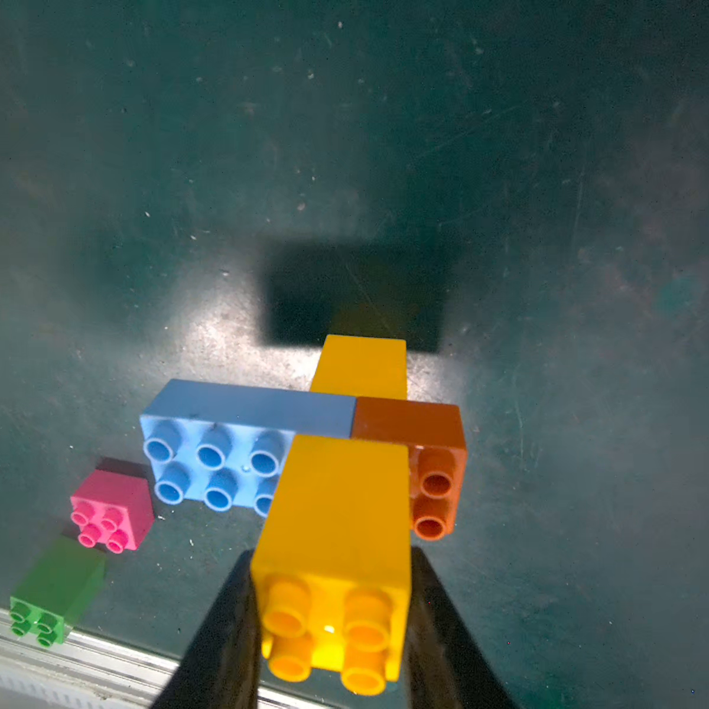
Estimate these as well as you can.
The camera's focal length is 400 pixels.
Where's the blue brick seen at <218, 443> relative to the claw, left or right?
Left
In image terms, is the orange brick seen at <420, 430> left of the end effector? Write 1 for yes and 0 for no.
0
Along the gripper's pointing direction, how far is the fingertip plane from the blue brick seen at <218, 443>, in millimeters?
22mm
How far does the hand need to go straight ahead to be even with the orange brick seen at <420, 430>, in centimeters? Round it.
2cm
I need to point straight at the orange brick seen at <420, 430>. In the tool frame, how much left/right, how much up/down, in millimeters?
26mm to the right / 24mm up
